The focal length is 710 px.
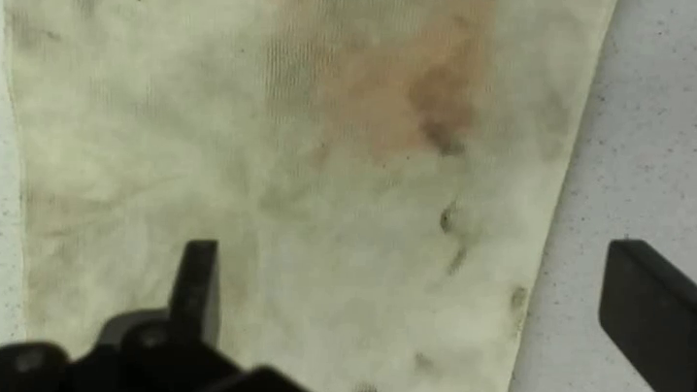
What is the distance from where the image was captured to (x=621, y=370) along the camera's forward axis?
45.1 centimetres

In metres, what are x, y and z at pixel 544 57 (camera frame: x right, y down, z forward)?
(0.095, -0.068, 0.360)

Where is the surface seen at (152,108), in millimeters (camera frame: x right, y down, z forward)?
(-99, -44, 350)

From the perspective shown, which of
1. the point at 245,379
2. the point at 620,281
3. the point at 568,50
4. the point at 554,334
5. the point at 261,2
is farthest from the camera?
the point at 554,334

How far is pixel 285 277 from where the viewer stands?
40.4cm

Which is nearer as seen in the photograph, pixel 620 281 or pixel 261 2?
pixel 620 281

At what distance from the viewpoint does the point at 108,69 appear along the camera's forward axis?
33.8 centimetres

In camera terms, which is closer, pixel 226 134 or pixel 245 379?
pixel 245 379

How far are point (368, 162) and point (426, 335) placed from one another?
4.60 inches

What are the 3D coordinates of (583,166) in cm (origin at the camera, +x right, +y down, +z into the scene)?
(12.2, -1.6, 38.9)

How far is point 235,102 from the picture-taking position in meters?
0.35

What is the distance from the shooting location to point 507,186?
15.33 inches

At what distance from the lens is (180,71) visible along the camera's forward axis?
343 millimetres

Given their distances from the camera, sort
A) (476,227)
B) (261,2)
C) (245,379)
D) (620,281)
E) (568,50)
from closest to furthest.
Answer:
(245,379) < (620,281) < (261,2) < (568,50) < (476,227)

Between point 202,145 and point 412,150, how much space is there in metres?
0.11

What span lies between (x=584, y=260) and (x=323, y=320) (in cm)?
15.0

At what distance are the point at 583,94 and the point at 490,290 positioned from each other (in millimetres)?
121

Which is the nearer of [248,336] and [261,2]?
[261,2]

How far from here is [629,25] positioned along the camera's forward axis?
0.36 metres

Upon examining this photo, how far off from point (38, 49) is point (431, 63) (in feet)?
0.63

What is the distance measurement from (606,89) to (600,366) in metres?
0.17

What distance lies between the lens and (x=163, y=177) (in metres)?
0.37

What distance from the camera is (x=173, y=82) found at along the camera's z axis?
1.133ft
